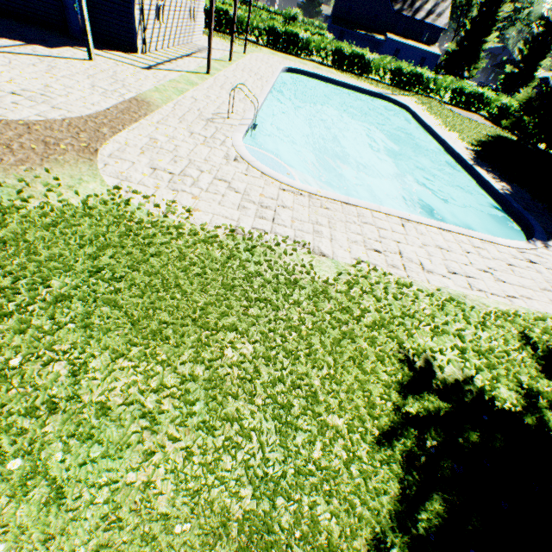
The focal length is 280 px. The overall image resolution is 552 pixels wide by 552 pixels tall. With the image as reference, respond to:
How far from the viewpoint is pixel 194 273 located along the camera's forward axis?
4004 millimetres

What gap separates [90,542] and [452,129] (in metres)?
23.1

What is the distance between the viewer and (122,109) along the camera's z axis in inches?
306

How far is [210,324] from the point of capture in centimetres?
354

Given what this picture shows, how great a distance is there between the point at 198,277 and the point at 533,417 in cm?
486

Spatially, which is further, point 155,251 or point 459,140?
point 459,140

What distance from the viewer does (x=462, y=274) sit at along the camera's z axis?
19.1 feet

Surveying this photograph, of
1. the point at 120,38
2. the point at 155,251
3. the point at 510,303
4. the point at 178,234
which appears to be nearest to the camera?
the point at 155,251

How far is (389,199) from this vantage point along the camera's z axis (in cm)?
1338

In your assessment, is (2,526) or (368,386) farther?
(368,386)

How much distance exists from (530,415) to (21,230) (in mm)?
7395

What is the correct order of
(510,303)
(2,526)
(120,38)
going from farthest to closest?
(120,38) → (510,303) → (2,526)

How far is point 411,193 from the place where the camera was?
14.9 metres

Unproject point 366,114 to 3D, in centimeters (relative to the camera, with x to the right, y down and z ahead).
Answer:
(747, -1340, 2288)

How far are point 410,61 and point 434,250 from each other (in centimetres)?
6212

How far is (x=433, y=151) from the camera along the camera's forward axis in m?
15.9

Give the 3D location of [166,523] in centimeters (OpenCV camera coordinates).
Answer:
(-86, 193, 215)

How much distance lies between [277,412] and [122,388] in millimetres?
1580

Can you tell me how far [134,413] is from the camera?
105 inches

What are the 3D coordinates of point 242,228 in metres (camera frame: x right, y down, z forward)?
(-0.62, -0.89, 5.11)

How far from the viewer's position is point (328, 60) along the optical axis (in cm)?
2736

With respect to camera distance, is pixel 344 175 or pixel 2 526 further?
pixel 344 175

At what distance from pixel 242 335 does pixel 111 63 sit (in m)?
12.9
